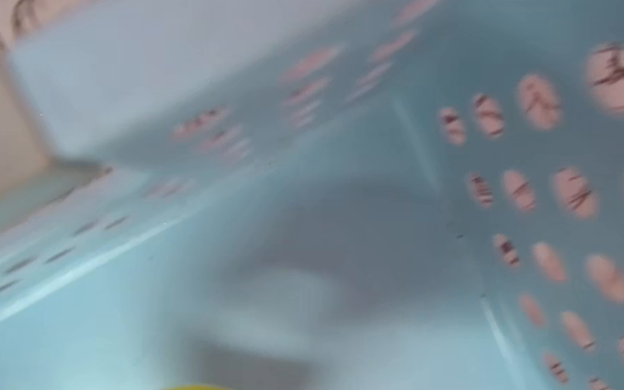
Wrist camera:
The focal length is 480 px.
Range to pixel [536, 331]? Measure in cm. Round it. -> 12 centimetres
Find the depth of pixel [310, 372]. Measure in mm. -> 132 millimetres
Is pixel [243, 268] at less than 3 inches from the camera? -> no
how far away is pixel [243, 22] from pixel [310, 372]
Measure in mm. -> 106 millimetres
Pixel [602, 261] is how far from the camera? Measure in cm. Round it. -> 8 centimetres
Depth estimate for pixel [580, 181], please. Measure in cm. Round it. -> 8 centimetres
